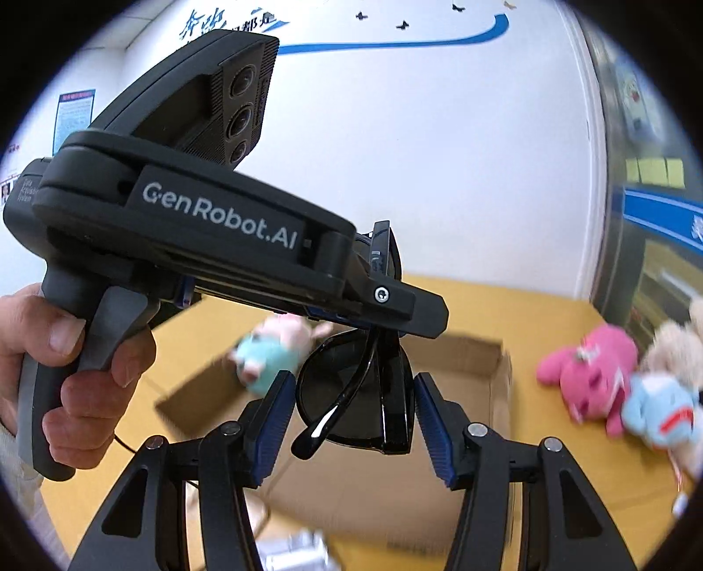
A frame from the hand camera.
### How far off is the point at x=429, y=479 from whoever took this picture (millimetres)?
roughly 278 mm

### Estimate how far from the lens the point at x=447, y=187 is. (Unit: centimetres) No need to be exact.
roughly 78 cm

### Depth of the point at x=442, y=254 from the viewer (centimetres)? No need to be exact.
roughly 89 cm

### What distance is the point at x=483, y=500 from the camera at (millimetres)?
roughly 44 mm

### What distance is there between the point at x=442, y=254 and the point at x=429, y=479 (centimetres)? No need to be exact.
roughly 76 cm

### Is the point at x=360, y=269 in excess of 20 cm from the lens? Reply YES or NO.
NO

